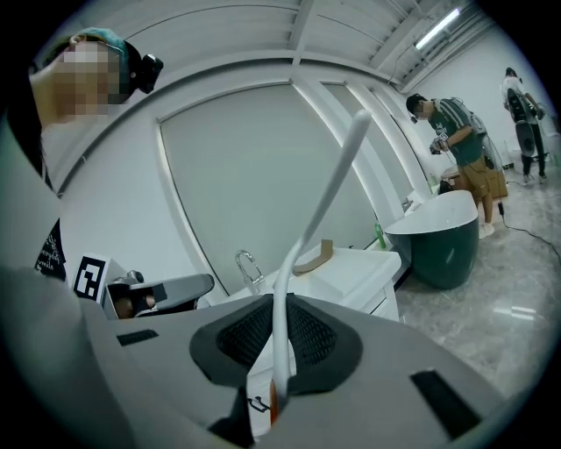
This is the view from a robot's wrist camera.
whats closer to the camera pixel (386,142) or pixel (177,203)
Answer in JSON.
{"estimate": "pixel (177,203)"}
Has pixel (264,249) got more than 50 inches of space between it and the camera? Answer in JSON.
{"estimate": false}
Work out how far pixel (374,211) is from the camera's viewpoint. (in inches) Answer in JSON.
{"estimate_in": 47.5}
